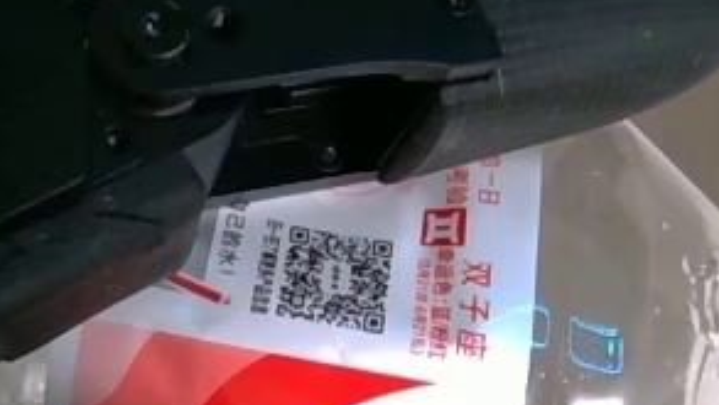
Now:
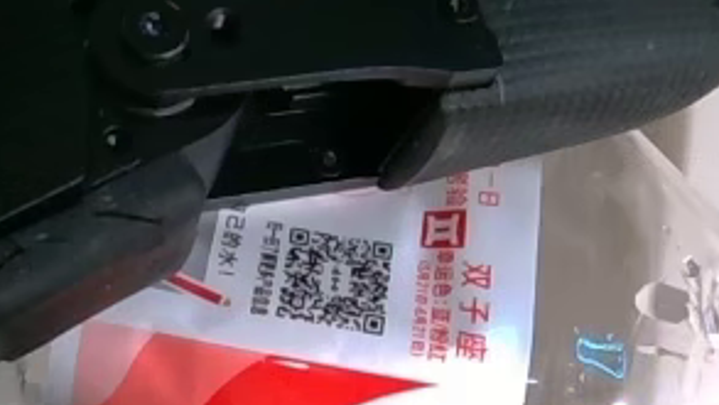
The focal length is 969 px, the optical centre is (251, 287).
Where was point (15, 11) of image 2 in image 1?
on the gripper
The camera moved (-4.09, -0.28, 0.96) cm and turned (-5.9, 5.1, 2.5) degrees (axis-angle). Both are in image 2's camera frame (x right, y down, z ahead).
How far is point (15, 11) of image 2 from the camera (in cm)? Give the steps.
In image 1: it moves with the camera, so can't triangulate
Depth by eye ≈ 7.8 cm
